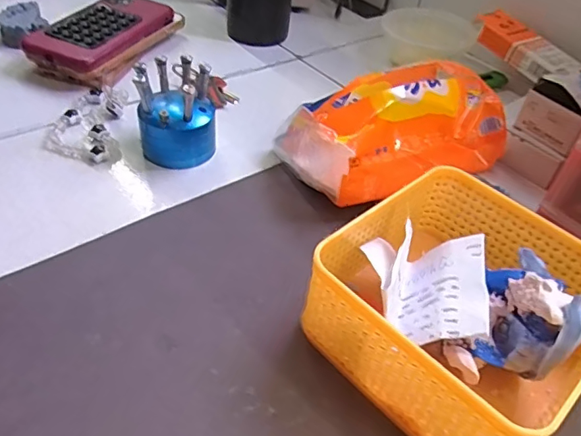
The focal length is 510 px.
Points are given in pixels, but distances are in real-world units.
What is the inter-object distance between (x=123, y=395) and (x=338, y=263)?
13.3 cm

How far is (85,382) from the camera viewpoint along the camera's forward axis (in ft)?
0.858

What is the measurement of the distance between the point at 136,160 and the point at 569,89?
343 mm

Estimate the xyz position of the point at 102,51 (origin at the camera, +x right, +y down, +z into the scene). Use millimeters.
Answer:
(-173, -153, 466)

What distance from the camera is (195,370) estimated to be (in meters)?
0.272

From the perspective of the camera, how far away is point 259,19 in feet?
1.831

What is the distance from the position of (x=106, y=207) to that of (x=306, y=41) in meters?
0.344

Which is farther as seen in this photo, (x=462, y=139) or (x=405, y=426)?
(x=462, y=139)

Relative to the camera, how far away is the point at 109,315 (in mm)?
292

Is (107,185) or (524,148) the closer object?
(107,185)

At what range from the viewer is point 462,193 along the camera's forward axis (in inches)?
12.69

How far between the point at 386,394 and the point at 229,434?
0.080 metres

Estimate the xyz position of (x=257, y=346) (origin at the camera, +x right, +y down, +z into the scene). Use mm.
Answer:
(-18, 72, 286)

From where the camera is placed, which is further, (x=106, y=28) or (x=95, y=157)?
(x=106, y=28)

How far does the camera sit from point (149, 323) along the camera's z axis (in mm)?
292

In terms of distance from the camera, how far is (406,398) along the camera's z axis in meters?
0.241

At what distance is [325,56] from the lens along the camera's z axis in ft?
1.858

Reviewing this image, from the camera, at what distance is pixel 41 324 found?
279mm

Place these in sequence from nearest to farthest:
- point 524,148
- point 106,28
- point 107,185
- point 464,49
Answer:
point 107,185 < point 524,148 < point 106,28 < point 464,49

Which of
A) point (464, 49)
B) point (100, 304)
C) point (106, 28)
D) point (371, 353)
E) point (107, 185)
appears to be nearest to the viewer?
point (371, 353)

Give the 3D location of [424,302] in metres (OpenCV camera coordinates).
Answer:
(0.075, 0.047, 0.283)

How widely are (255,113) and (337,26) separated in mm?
237

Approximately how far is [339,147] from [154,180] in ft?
0.476
